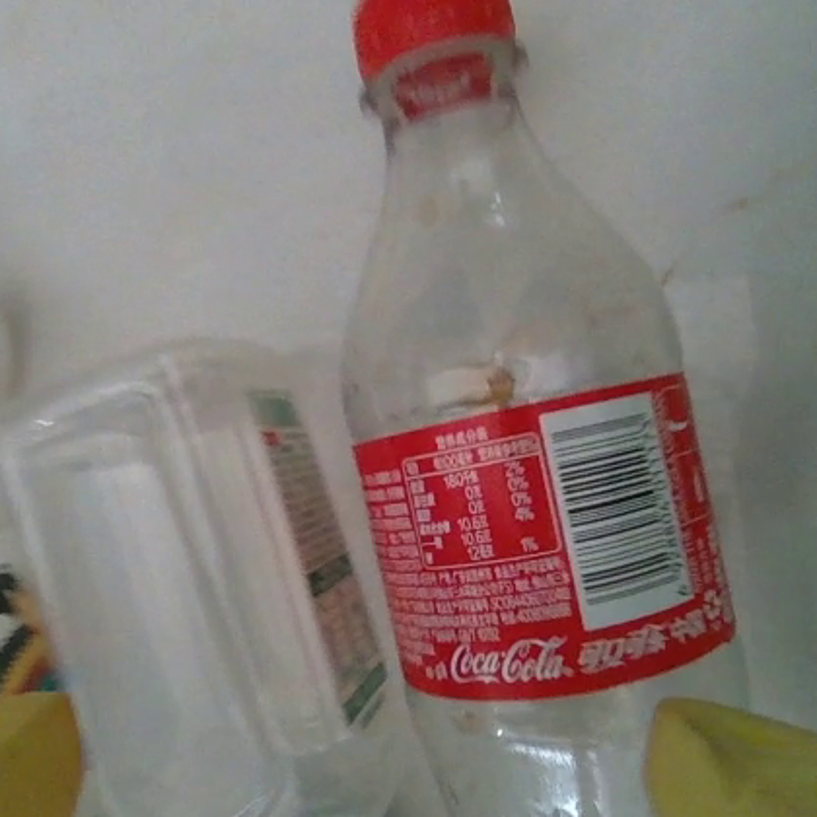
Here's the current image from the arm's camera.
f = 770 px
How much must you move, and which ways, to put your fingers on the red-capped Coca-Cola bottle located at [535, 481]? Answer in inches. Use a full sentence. To bring the fingertips to the red-capped Coca-Cola bottle located at [535, 481], the gripper must move 1.0 inches right, 0.7 inches up and 1.3 inches forward.
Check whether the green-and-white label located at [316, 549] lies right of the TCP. no
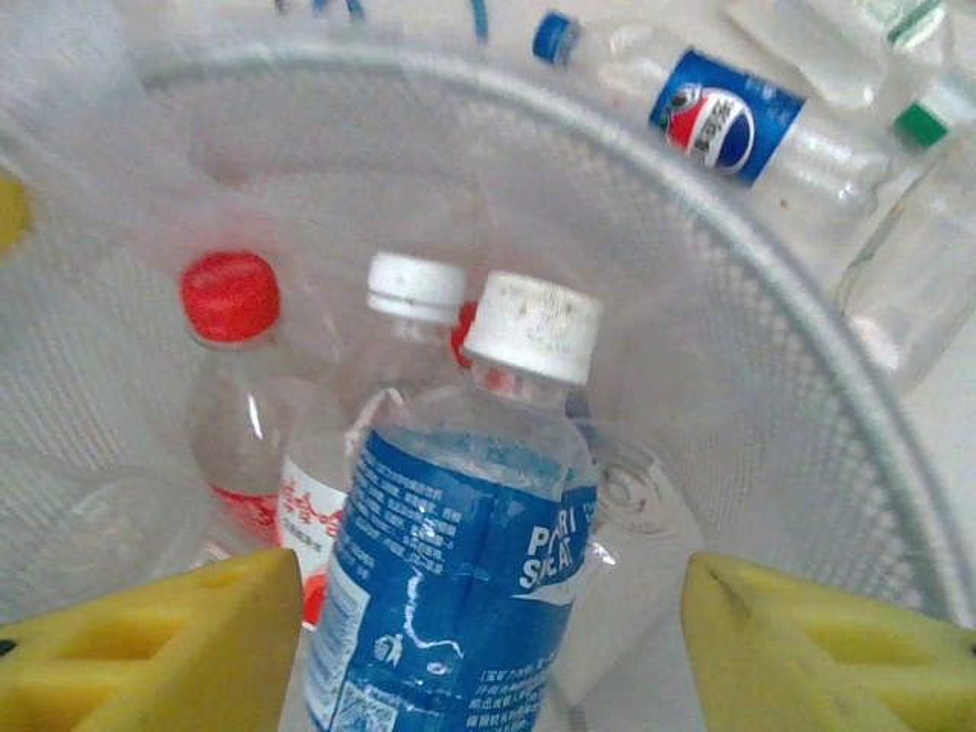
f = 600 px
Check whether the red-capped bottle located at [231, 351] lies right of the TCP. no
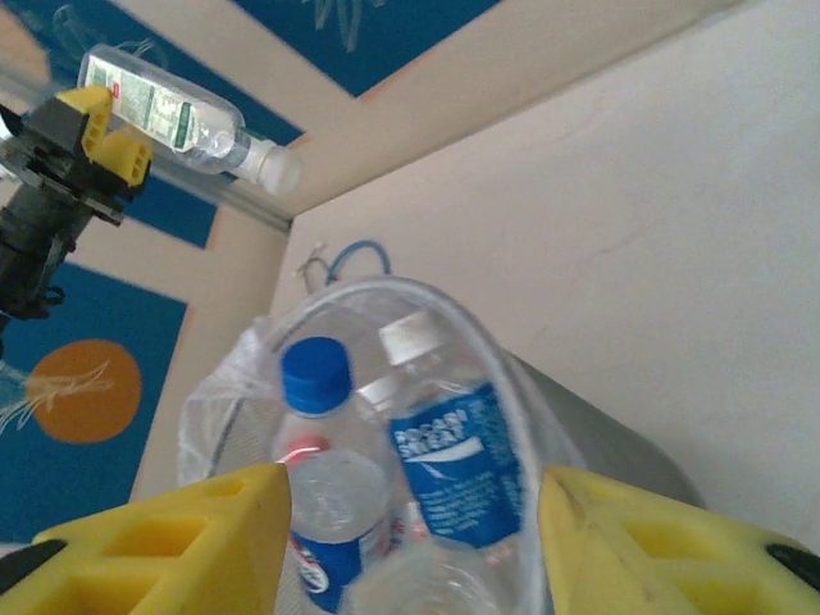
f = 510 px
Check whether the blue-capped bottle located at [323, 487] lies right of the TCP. no
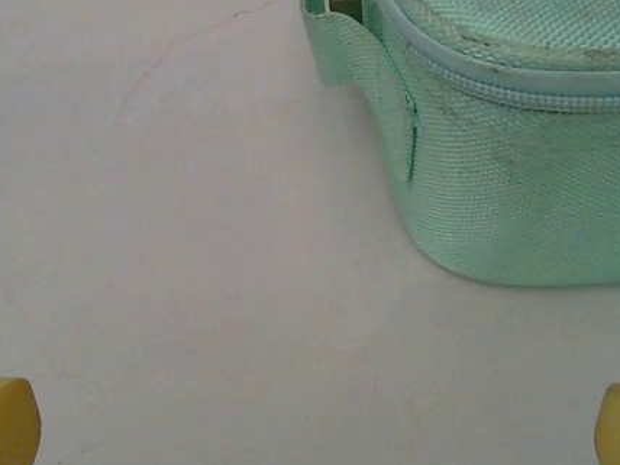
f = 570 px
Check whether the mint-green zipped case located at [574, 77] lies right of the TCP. yes
